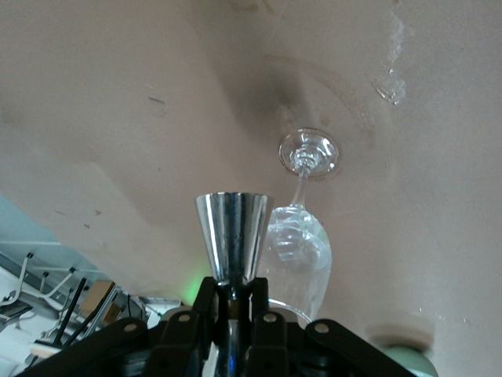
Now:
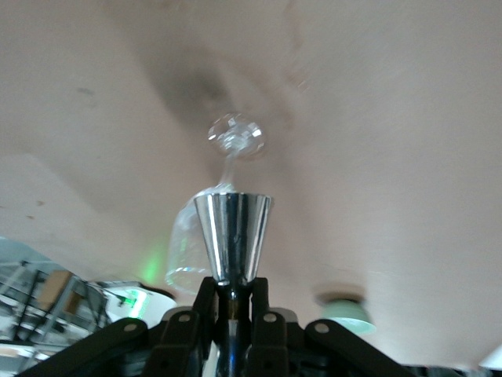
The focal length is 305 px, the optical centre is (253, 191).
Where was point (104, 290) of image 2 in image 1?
[146, 307]
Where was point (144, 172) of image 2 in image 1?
[203, 187]
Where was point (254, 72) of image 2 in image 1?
[338, 83]
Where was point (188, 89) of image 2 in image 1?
[262, 100]
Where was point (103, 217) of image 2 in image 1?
[155, 231]
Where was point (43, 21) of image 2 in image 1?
[127, 30]
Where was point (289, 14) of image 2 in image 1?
[389, 16]
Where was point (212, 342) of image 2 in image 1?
moved
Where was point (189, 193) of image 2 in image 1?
hidden
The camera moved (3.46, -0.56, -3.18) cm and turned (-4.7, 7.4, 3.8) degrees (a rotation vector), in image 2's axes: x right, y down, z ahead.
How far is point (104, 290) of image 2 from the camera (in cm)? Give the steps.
In image 1: (146, 307)
Lens distortion: small
Corrected for the turn = (146, 307) rotated by (4.7, -7.4, -3.8) degrees = (111, 293)
Disparity in x = 111 − 104 = 7 px, too small to triangulate
Estimated depth ≈ 92.4 cm
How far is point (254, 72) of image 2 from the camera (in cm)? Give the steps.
In image 1: (338, 83)
Lens distortion: small
Corrected for the turn = (338, 83) rotated by (4.7, -7.4, -3.8) degrees = (291, 53)
Disparity in x = 291 − 254 = 37 px
Pixels from centre = 291 − 253 = 38 px
Depth = (focal length × move right − pixels from centre × move ahead) ÷ disparity = (305 × 3.46 − 38 × (-3.18)) ÷ 37 = (1055.3 − (-120.84)) ÷ 37 = 1176.14 ÷ 37 = 31.8 cm
